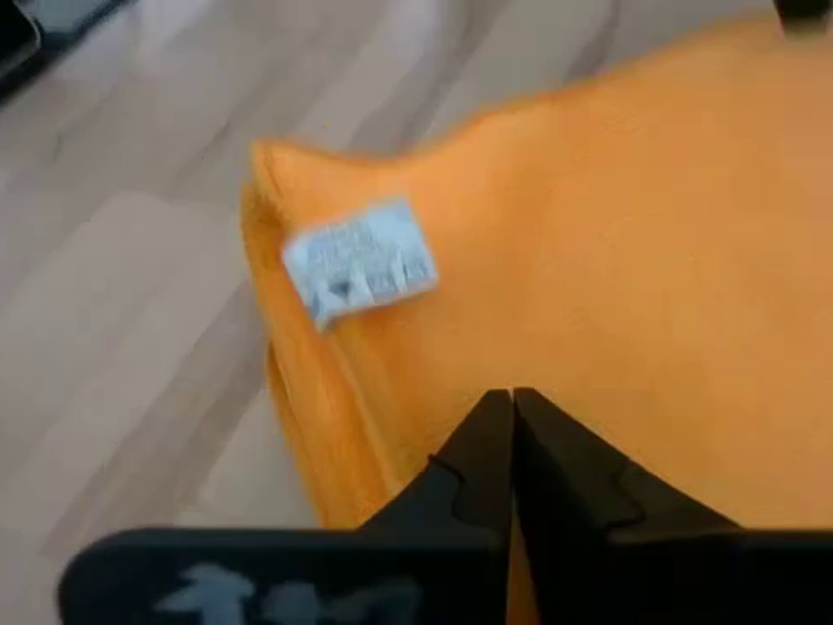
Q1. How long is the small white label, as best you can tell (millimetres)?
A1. 30 mm

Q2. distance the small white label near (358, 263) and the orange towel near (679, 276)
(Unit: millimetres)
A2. 76 mm

